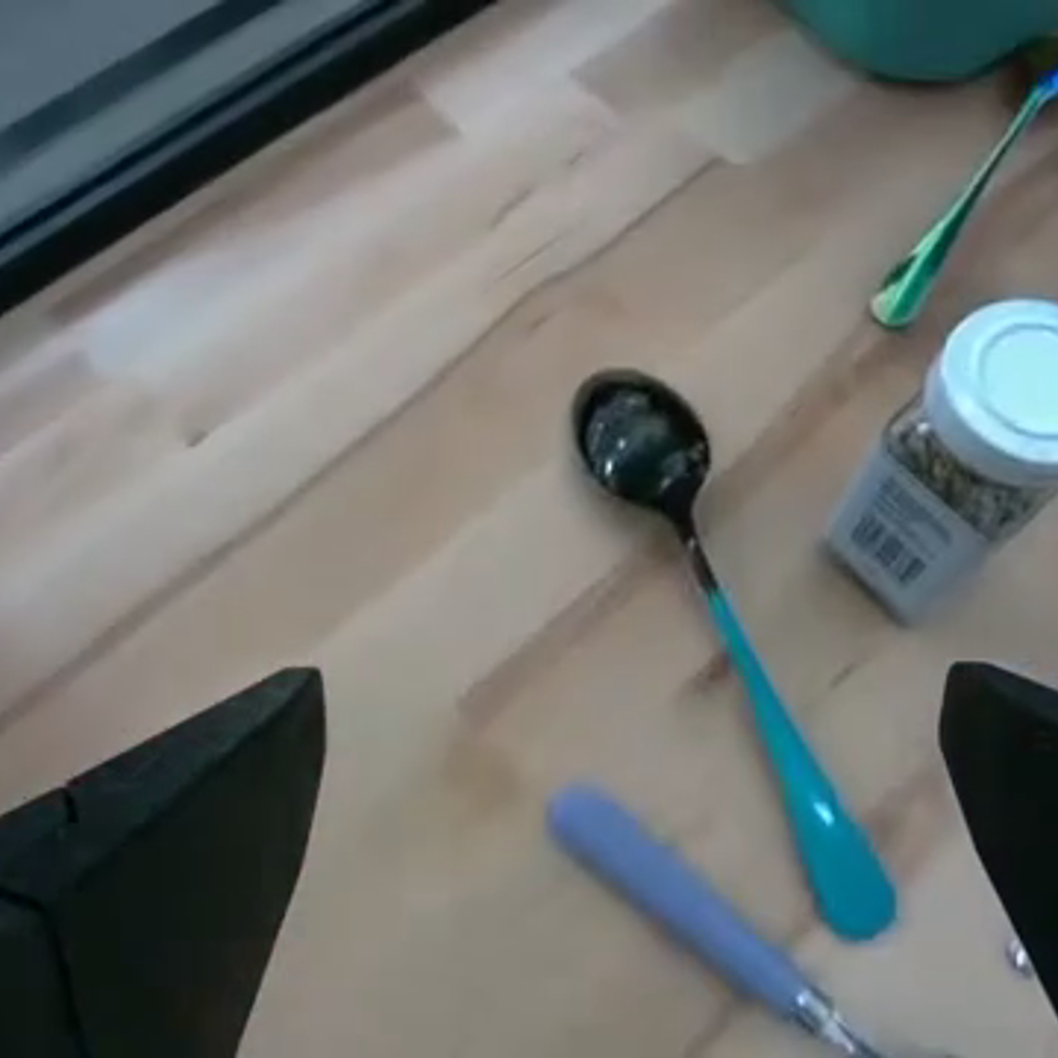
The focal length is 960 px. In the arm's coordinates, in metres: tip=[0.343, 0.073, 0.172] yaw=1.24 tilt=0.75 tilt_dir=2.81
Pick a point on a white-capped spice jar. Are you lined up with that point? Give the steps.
White-capped spice jar: at (983, 459)
Where the gripper would land if lowered vertically: (595, 845)
Offset right in the picture ≈ 0.088 m
Offset up in the picture ≈ 0.076 m
Picture right, in the arm's axes = (cos(yaw), sin(yaw)) = (cos(1.24), sin(1.24)) = (0.325, 0.946)
Picture up, in the arm's axes = (-sin(yaw), cos(yaw)) = (-0.946, 0.325)
Move = offset right · picture right + offset up · picture up = 0.088 · (0.325, 0.946) + 0.076 · (-0.946, 0.325) = (-0.043, 0.108) m
Goal = tip + move = (0.343, 0.073) + (-0.043, 0.108) = (0.300, 0.181) m
Length of the move = √((-0.043)² + 0.108²) = 0.116 m
Lined up (within 0.02 m)? 0.116 ≥ 0.02, so no
